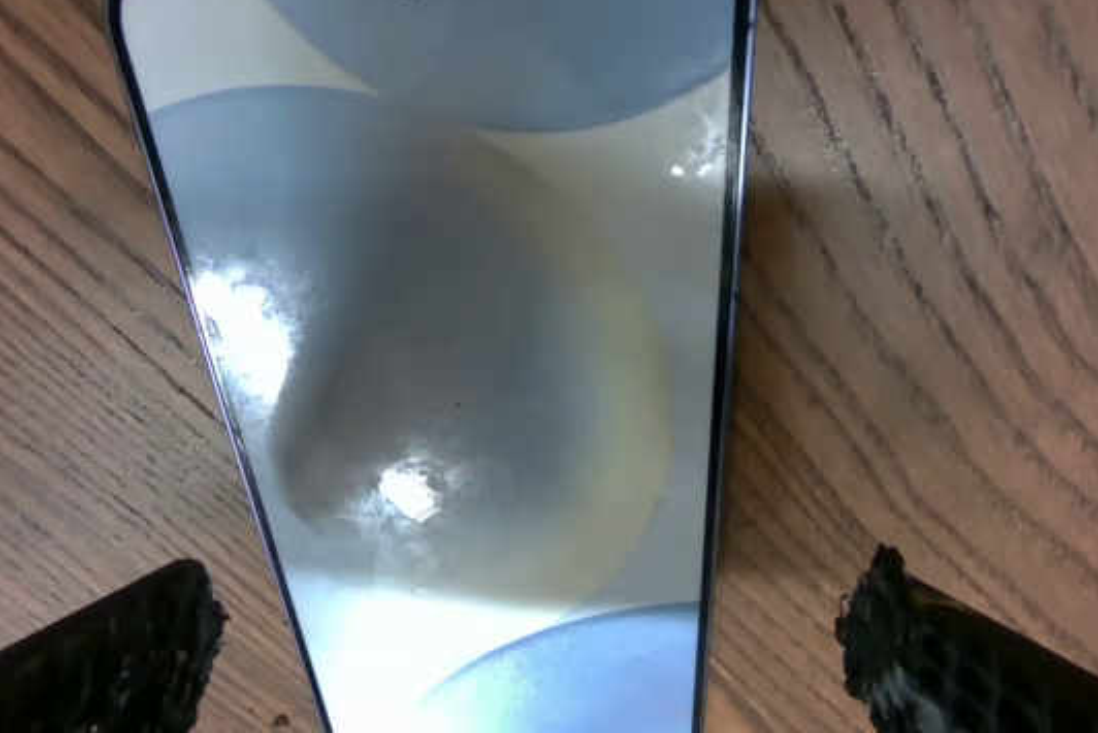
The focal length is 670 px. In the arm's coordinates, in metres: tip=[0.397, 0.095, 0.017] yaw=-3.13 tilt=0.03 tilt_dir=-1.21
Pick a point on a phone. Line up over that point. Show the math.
Phone: pixel (444, 155)
Where the gripper would land: (539, 534)
Offset right in the image ≈ -0.012 m
Offset up in the image ≈ 0.058 m
Image right, in the arm's axes = (cos(yaw), sin(yaw)) = (cos(-3.13), sin(-3.13)) = (-1.000, -0.012)
Image up, in the arm's axes = (-sin(yaw), cos(yaw)) = (0.012, -1.000)
Move = offset right × image right + offset up × image up = -0.012 × (-1.000, -0.012) + 0.058 × (0.012, -1.000) = (0.013, -0.058) m
Goal = tip + move = (0.397, 0.095) + (0.013, -0.058) = (0.410, 0.037) m
Length of the move = √(0.013² + (-0.058)²) = 0.059 m
Lined up already (within 0.02 m)? 0.059 ≥ 0.02, so no
